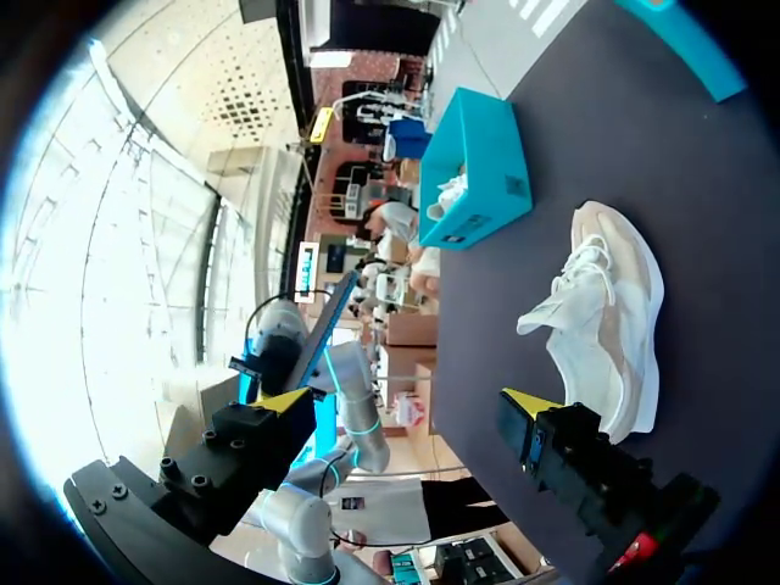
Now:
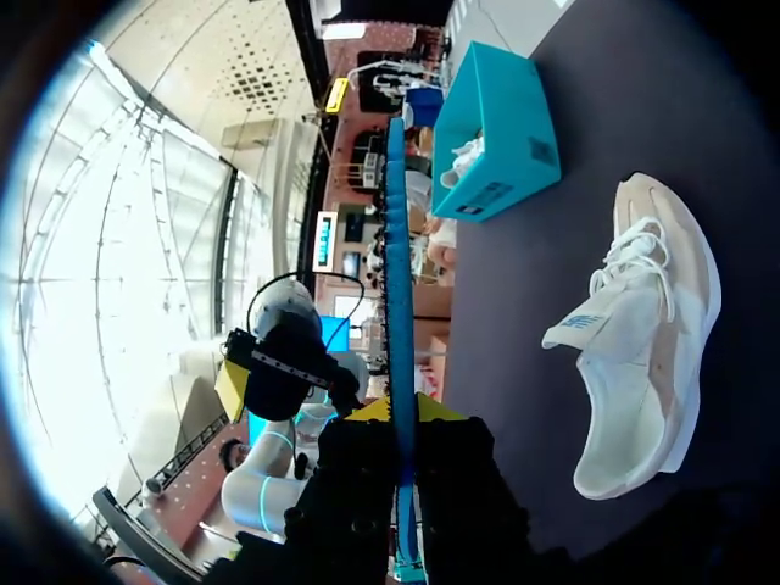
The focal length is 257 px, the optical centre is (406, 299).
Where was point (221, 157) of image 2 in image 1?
[206, 183]
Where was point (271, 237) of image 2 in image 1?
[253, 266]
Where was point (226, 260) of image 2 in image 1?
[208, 288]
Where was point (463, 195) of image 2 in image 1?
[448, 226]
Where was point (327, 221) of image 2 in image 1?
[308, 251]
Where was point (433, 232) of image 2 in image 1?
[414, 261]
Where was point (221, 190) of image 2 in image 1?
[204, 217]
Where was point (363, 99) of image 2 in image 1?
[346, 129]
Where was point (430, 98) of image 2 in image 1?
[413, 130]
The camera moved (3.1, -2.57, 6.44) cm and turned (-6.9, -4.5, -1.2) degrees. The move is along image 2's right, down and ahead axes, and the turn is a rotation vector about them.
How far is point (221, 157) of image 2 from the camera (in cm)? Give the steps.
Same point in image 1: (206, 183)
Lens distortion: too large to triangulate
Depth by eye ≈ 446.9 cm
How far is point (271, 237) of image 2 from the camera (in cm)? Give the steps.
Same point in image 1: (253, 266)
Lens distortion: too large to triangulate
Depth by eye ≈ 546.1 cm
